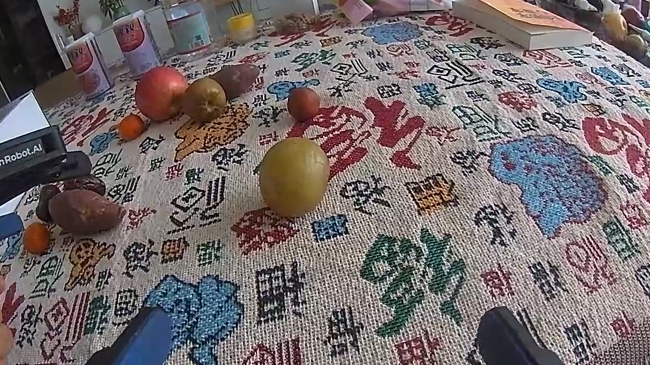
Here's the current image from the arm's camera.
If I want to set a napkin beside the book on the side facing the yellow-green fruit at (x=295, y=168), which side of the book is that in the image, right or left?
left
With left and right reversed by mistake, which of the yellow-green fruit at (x=295, y=168) or the book would be picked as 'the one on the left'?
the book
A horizontal line sweeps down the photo from the top edge. Which of the book or the yellow-green fruit at (x=295, y=168) does it touch first?
the book
Pulled directly away from the camera, would the yellow-green fruit at (x=295, y=168) lead the way ahead of the book?
no
